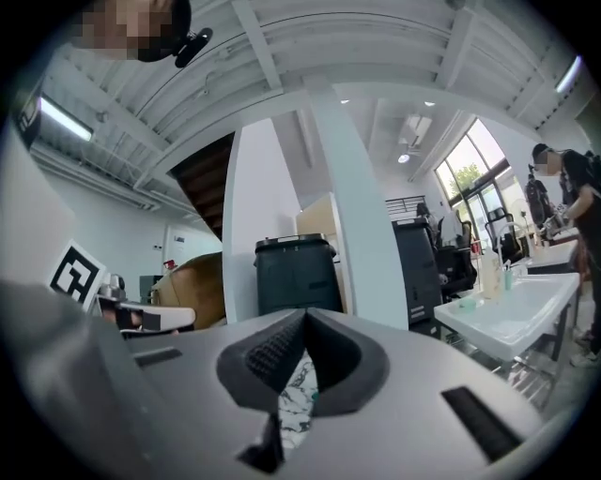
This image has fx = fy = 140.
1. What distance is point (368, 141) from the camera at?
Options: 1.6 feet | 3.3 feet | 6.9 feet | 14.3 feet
14.3 feet
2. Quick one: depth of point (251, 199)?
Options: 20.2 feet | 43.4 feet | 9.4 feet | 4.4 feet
4.4 feet
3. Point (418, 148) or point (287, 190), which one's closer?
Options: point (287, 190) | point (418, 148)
point (287, 190)
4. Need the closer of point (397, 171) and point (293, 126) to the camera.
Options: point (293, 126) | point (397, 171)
point (293, 126)
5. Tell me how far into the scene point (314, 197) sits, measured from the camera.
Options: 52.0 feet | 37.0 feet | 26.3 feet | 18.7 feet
18.7 feet
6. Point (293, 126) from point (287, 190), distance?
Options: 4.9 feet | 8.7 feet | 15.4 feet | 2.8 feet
8.7 feet
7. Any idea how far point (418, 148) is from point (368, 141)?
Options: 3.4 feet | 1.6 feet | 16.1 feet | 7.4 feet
7.4 feet
